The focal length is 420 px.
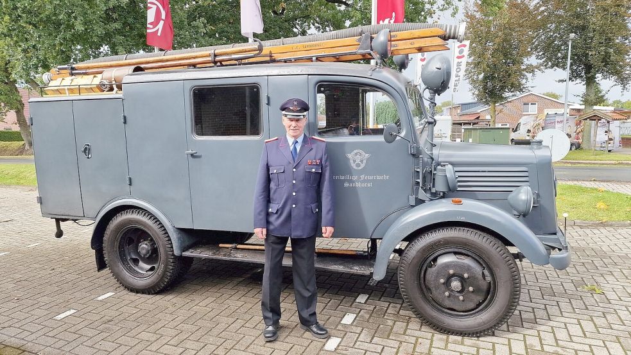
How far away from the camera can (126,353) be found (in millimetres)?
3381

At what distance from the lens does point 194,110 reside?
4.23 meters

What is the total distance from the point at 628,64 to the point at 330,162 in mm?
27490

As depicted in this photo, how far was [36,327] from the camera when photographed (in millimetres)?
3846

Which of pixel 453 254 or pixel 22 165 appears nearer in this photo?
pixel 453 254

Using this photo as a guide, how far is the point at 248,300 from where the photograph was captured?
14.6 ft

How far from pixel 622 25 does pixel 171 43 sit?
25.1 m

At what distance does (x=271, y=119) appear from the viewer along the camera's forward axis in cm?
399

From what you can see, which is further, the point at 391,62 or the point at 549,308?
the point at 391,62

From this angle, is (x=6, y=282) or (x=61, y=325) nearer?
(x=61, y=325)

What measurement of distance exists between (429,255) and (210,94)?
8.48ft

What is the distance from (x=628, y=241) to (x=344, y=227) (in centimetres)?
517

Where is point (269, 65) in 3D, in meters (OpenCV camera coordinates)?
(-0.43, -1.06, 4.00)

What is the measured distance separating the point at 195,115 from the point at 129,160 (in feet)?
3.01

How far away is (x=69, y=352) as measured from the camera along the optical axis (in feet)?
11.2

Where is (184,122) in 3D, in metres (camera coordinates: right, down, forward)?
(-1.32, -0.55, 4.25)

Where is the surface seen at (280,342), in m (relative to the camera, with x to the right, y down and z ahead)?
(-0.30, 1.38, 3.52)

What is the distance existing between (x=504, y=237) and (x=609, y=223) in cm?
519

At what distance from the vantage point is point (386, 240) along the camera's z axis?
3711mm

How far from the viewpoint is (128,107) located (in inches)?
173

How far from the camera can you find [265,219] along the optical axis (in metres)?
3.52

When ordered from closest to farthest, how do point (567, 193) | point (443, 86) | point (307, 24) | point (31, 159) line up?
point (443, 86) → point (567, 193) → point (307, 24) → point (31, 159)

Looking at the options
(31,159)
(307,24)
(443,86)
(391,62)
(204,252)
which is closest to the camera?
(443,86)
